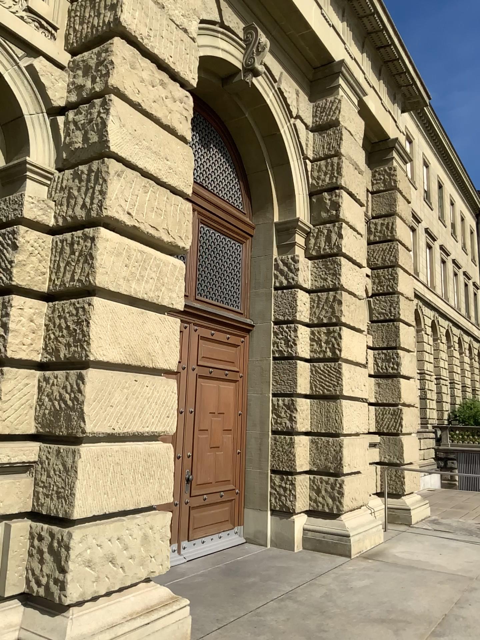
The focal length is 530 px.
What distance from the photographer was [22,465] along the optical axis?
11.8ft

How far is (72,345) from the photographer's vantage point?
3754mm

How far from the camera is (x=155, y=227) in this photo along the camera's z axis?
4.15 m

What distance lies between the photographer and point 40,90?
4090mm

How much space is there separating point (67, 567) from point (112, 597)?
443 mm

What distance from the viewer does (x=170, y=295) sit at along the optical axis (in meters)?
4.28

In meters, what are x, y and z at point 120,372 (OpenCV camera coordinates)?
(-0.86, 0.43, 3.83)

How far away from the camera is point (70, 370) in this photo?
12.2ft

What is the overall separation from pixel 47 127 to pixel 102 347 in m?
1.79

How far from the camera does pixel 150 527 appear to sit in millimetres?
3869

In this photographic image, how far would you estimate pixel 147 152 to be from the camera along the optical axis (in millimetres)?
4160

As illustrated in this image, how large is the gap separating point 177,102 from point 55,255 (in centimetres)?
177

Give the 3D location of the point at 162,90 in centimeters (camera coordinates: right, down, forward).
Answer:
(-64, -187, 446)

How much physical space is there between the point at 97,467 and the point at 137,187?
2.05m

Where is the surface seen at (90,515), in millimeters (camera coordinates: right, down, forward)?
(-981, 1329, 3506)

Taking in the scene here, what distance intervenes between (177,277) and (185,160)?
1.05 meters

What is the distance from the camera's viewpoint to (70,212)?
13.0ft
